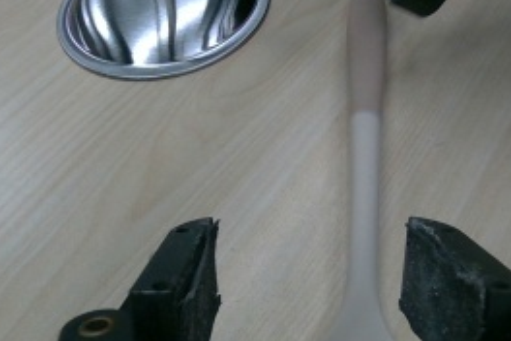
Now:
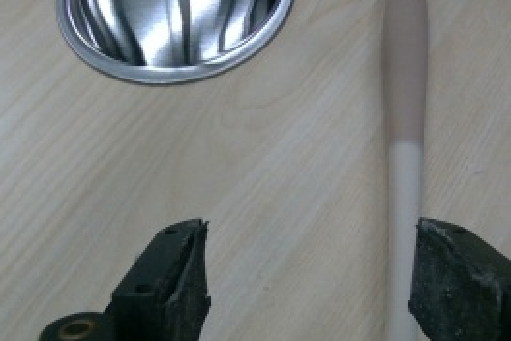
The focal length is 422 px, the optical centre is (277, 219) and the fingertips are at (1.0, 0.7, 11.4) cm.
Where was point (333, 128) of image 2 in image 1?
[301, 110]
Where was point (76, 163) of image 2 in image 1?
[60, 147]
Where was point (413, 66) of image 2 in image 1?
[373, 55]
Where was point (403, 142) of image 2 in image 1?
[362, 112]
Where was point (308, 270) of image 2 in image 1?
[274, 232]
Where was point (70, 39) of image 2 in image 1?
[66, 46]
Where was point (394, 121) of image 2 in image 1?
[356, 100]
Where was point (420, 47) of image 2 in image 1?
[380, 40]
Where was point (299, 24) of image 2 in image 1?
[272, 27]
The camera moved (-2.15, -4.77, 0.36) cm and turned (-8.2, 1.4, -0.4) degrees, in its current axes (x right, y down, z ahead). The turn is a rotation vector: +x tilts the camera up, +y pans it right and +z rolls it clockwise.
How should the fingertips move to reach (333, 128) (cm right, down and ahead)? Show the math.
In image 1: (301, 110)
Lens distortion: small
With the camera's turn undone = (301, 110) rotated by (8.2, -1.4, 0.4) degrees = (293, 43)
Shift in y = 43 - 128 = -85 px
Pixels from centre = 43 - 219 = -176 px
Depth = (focal length · move down - pixels from centre · move ahead) / shift = (422 · (-4.77) - (-176) · 0.36) / (-85) = (-2012.94 - (-63.36)) / (-85) = -1949.58 / (-85) = 22.9 cm
Right of the camera = (x - centre x) · depth / focal length = (333 - 277) · 22.9 / 422 = 3.0 cm
Down from the camera = (y - centre y) · depth / focal length = (128 - 219) · 22.9 / 422 = -4.9 cm
From the fingertips = (right, down, depth) - fingertips = (3.0, -4.9, 22.9) - (1.0, 0.7, 11.4) = (2.0, -5.6, 11.5) cm
Would the fingertips close on that exact spot? no
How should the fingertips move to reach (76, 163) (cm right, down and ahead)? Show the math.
In image 1: (60, 147)
Lens distortion: small
With the camera's turn undone = (60, 147) rotated by (8.2, -1.4, 0.4) degrees = (39, 80)
Shift in y = 80 - 163 = -83 px
Pixels from centre = 80 - 219 = -139 px
Depth = (focal length · move down - pixels from centre · move ahead) / shift = (422 · (-4.77) - (-139) · 0.36) / (-83) = (-2012.94 - (-50.04)) / (-83) = -1962.9 / (-83) = 23.6 cm
Right of the camera = (x - centre x) · depth / focal length = (76 - 277) · 23.6 / 422 = -11.2 cm
Down from the camera = (y - centre y) · depth / focal length = (163 - 219) · 23.6 / 422 = -3.1 cm
From the fingertips = (right, down, depth) - fingertips = (-11.2, -3.1, 23.6) - (1.0, 0.7, 11.4) = (-12.2, -3.8, 12.2) cm
Would the fingertips close on that exact spot? no
